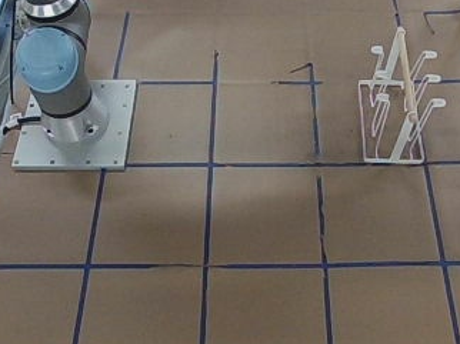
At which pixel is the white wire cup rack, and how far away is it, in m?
(396, 109), 1.237 m
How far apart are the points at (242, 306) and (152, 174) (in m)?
0.36
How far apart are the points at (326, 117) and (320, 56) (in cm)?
19.7
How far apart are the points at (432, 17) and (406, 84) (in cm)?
45.3
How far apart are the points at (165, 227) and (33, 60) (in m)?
0.42
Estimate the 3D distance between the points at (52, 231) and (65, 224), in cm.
2.9
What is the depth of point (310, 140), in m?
1.21
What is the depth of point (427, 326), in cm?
99.8
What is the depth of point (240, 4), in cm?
143.3
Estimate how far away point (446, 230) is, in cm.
109.3
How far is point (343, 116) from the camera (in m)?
1.25
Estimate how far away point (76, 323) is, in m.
1.01
